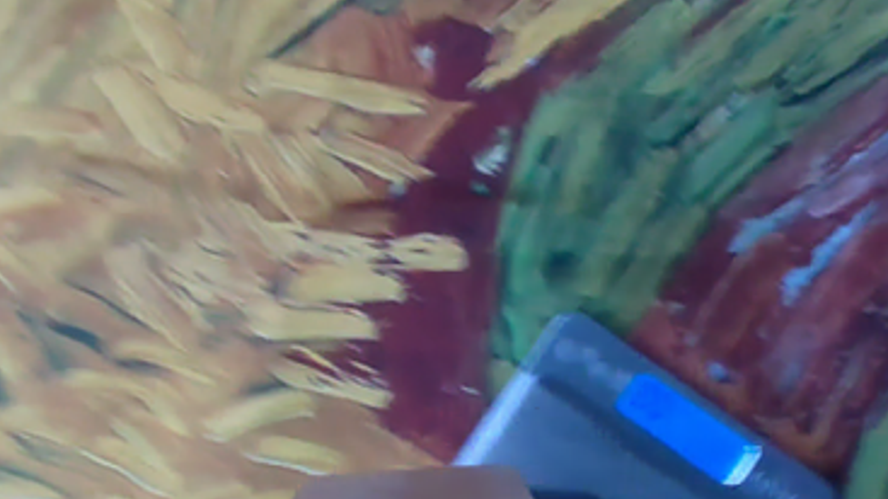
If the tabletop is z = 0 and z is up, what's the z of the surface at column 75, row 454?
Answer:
0 millimetres.
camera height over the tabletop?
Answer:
356 millimetres.
